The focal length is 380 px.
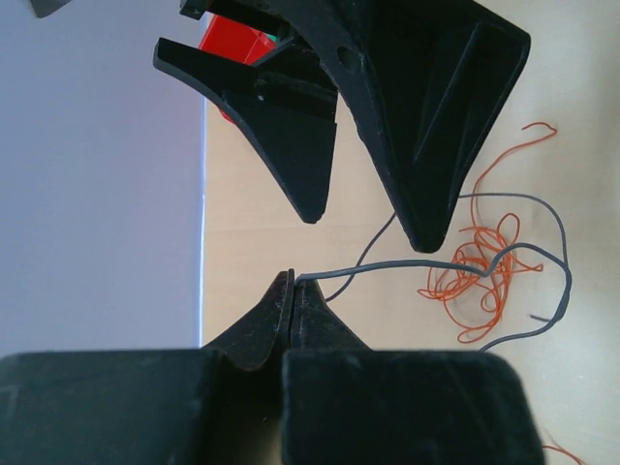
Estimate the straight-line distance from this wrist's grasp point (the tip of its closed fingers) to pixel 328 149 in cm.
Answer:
10.0

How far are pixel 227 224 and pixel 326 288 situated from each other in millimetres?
238

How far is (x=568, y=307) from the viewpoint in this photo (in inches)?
12.37

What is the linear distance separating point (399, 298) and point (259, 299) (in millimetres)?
240

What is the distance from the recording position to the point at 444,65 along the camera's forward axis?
0.12m

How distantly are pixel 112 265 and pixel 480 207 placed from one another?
526 millimetres

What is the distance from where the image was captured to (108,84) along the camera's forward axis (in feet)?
1.91

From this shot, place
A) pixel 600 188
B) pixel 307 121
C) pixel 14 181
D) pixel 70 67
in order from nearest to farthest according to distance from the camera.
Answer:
pixel 307 121
pixel 600 188
pixel 14 181
pixel 70 67

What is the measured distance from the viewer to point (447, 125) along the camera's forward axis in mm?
132

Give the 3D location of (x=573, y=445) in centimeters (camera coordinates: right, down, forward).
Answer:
(21.5, 17.1, 30.9)

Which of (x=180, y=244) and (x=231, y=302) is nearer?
(x=231, y=302)

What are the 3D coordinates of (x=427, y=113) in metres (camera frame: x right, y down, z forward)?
(0.039, -0.042, 0.127)

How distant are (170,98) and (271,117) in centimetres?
54.3

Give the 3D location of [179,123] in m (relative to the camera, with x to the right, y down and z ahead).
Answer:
(-0.237, -0.204, 0.672)

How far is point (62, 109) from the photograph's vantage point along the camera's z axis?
0.53m

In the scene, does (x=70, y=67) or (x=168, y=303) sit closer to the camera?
(x=70, y=67)

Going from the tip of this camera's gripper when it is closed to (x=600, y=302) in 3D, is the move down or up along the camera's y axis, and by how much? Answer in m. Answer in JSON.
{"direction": "down", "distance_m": 0.036}

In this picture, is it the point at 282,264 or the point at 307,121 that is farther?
the point at 282,264

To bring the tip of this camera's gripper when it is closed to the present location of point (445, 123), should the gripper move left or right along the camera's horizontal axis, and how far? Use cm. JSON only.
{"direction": "right", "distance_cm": 5.2}

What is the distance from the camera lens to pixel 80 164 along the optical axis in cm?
55.2

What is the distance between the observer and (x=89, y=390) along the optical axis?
0.03 metres

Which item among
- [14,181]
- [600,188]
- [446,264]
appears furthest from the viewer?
[14,181]

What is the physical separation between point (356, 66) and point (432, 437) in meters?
0.10

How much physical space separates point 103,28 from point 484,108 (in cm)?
64.9

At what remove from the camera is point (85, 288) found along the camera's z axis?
1.816 ft

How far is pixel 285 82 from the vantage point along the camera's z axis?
0.20 m

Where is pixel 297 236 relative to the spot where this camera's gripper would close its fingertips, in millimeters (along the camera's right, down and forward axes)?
(-15, -18, 378)
